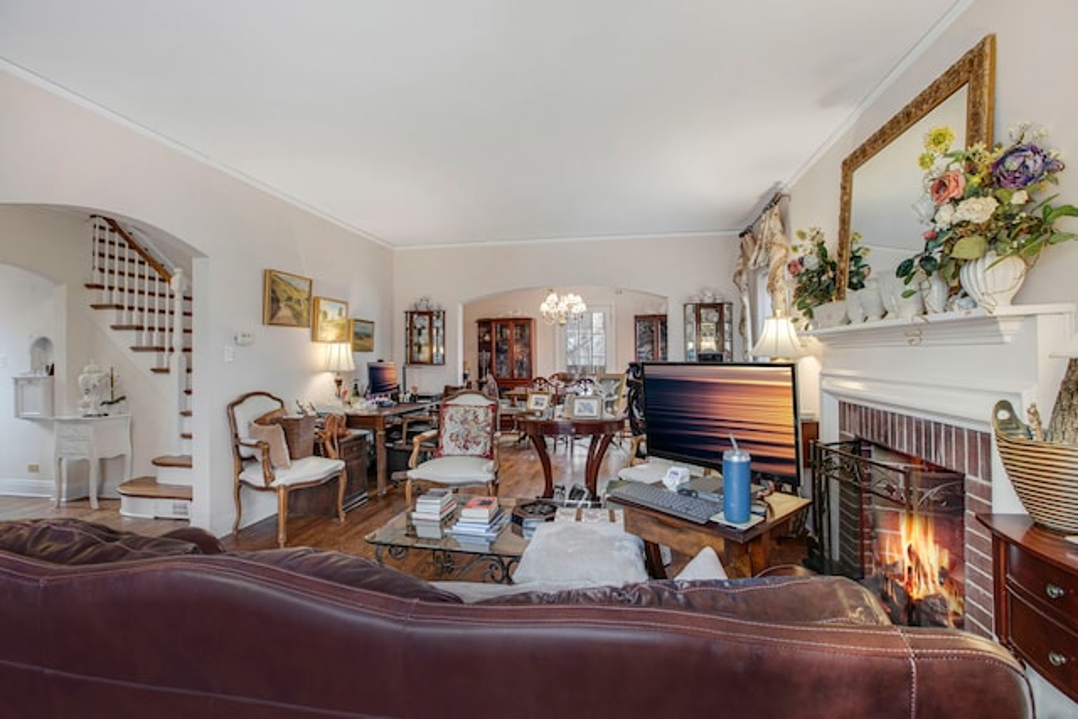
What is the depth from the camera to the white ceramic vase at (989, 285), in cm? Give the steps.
Opposite edges: (959, 277), (1026, 277)
Real size across the line of sight: about 20.3 cm
Size in pixels = 1026 - 959 = 67 px
Focal length: about 480 px
Distance = focal length * real size / size in pixels = 480 * 20.3 / 67 = 145.4 cm
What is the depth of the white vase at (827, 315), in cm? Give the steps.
Opposite edges: (811, 318), (847, 318)
Real size across the line of sight: about 19.3 cm
Size in pixels = 847 - 811 = 36 px
Distance = focal length * real size / size in pixels = 480 * 19.3 / 36 = 257.3 cm
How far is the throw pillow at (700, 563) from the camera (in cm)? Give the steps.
Opposite edges: (674, 578), (727, 577)
Real size across the line of sight: about 12.2 cm
Size in pixels = sqrt((727 - 674)^2 + (578 - 577)^2) = 53 px
Distance = focal length * real size / size in pixels = 480 * 12.2 / 53 = 110.5 cm
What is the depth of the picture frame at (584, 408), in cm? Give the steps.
Opposite edges: (565, 406), (603, 407)
Real size across the line of sight: about 29.8 cm
Size in pixels = sqrt((603 - 565)^2 + (407 - 406)^2) = 38 px
Distance = focal length * real size / size in pixels = 480 * 29.8 / 38 = 376.4 cm
